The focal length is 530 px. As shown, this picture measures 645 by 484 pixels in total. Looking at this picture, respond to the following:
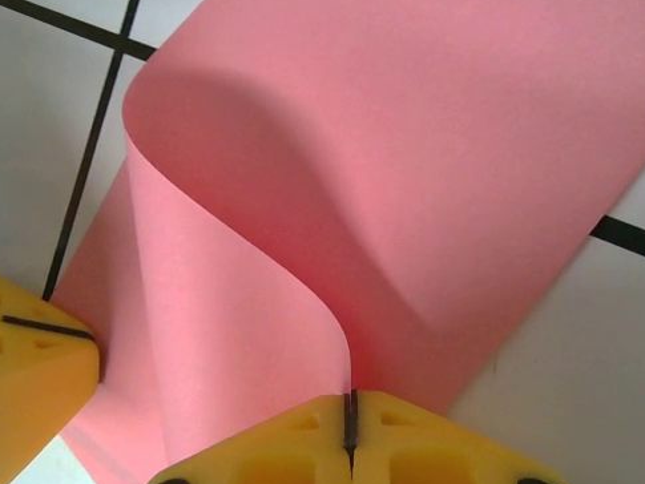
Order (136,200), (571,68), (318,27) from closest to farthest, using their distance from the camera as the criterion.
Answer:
(571,68) → (318,27) → (136,200)

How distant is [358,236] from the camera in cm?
10.5

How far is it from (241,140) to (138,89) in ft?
0.109

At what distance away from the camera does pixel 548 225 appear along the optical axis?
8.9 centimetres

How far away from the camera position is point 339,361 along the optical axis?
0.352 ft

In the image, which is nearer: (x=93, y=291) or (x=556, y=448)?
(x=556, y=448)

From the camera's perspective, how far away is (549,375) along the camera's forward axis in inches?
3.53

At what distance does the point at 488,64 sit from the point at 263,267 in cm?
6.1

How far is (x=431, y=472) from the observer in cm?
7.2

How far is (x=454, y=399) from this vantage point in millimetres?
97

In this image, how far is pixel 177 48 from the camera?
0.125 metres

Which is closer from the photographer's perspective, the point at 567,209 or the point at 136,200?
the point at 567,209

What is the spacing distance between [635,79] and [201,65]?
8.9 cm

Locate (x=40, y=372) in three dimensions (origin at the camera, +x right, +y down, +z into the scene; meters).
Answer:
(-0.061, 0.028, 0.116)

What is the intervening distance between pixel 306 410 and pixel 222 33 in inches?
3.33

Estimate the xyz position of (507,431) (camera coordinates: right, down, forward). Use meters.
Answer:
(0.033, 0.034, 0.093)

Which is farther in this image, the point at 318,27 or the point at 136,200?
the point at 136,200

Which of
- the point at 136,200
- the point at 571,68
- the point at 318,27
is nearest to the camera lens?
the point at 571,68

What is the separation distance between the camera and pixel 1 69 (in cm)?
15.7

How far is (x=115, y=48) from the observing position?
0.135 m

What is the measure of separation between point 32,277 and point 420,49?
0.123 meters

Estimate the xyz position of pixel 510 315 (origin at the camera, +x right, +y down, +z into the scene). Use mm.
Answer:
(33, 13, 92)
